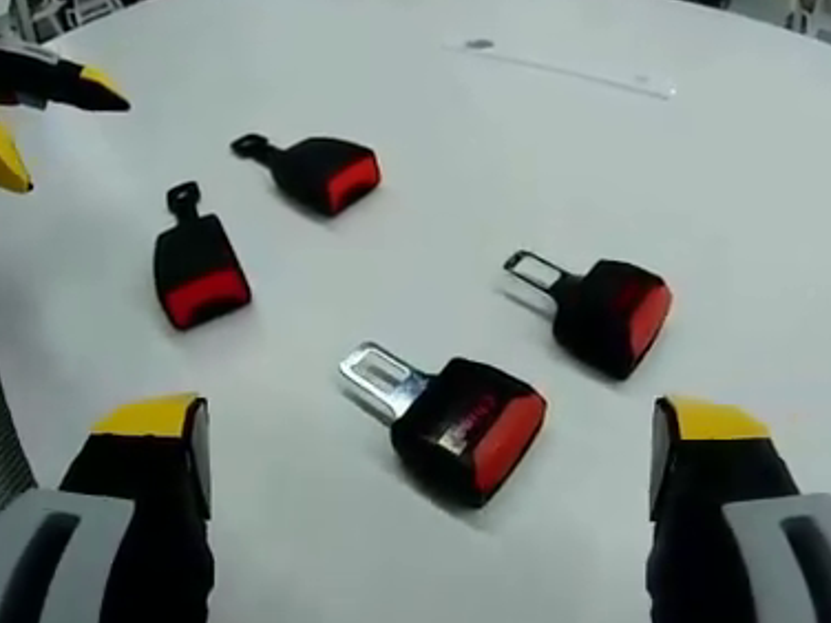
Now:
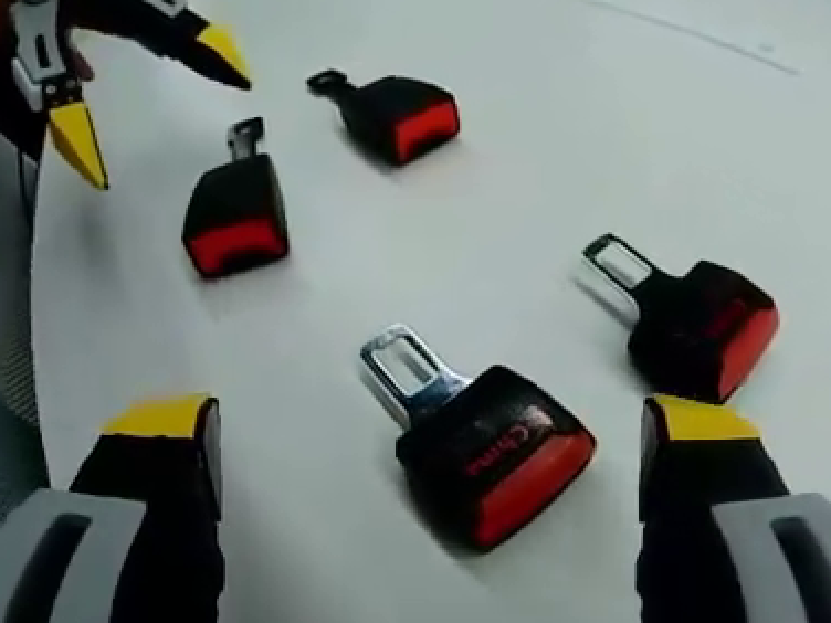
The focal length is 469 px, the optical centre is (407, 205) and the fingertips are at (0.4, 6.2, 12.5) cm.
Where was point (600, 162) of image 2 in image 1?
[504, 194]
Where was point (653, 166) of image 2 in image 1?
[549, 193]
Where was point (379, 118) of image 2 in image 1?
[308, 175]
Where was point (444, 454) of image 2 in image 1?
[429, 433]
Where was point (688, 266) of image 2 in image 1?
[589, 266]
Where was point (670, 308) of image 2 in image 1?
[580, 298]
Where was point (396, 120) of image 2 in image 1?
[325, 176]
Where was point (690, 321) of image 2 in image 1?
[598, 304]
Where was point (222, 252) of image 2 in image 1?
[192, 305]
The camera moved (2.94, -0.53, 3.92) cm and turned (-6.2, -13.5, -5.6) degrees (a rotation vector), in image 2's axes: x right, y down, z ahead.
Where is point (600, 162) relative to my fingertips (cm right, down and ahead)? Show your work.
In image 1: (504, 194)
Lens distortion: too large to triangulate
Depth ≈ 25.0 cm
Right of the camera ≈ 11.0 cm
Down from the camera ≈ -2.4 cm
Offset = (right, down, depth) - fingertips = (11.0, -2.4, 25.0) - (0.4, 6.2, 12.5) = (10.6, -8.6, 12.5) cm
Between the fingers? no
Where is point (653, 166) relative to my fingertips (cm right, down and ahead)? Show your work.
In image 1: (549, 193)
Lens distortion: too large to triangulate
Depth ≈ 24.1 cm
Right of the camera ≈ 14.0 cm
Down from the camera ≈ -2.2 cm
Offset = (right, down, depth) - fingertips = (14.0, -2.2, 24.1) - (0.4, 6.2, 12.5) = (13.6, -8.4, 11.6) cm
Between the fingers? no
